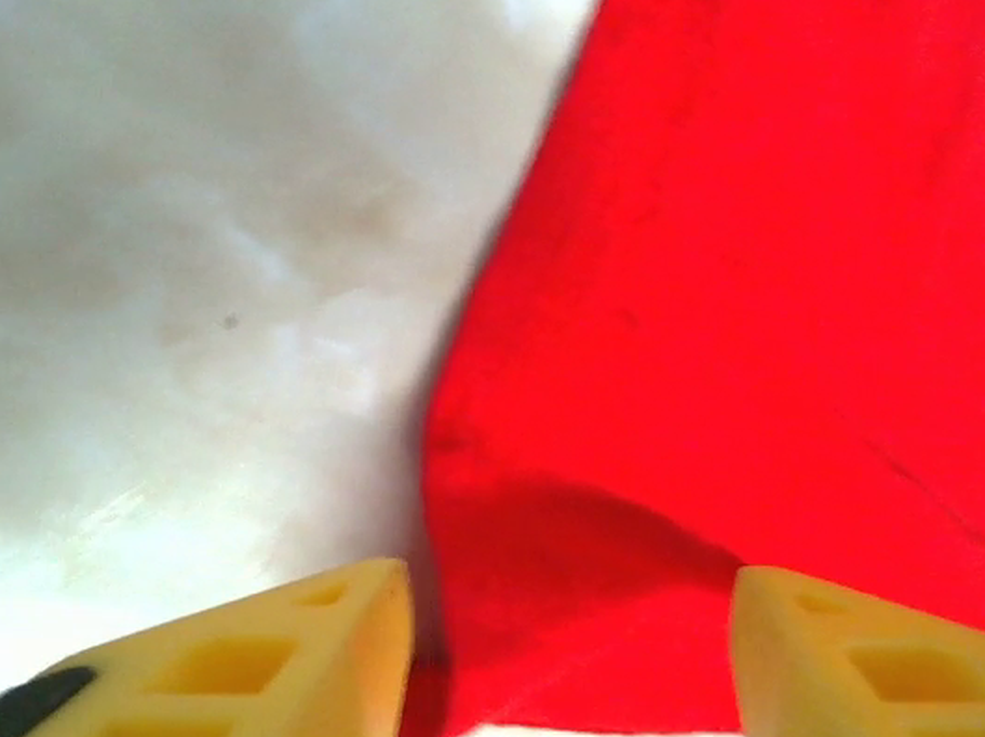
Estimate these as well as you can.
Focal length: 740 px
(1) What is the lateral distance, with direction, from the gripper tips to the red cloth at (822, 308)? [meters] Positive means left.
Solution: -0.078
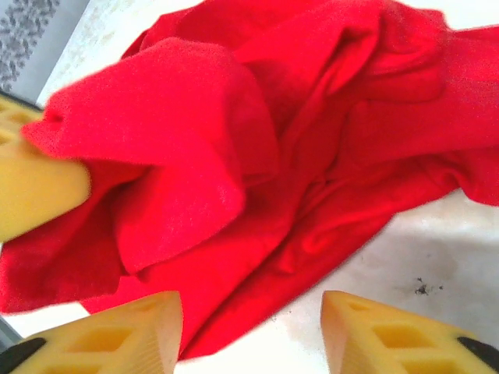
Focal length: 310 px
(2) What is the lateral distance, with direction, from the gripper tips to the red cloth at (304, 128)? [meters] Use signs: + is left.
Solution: -0.023
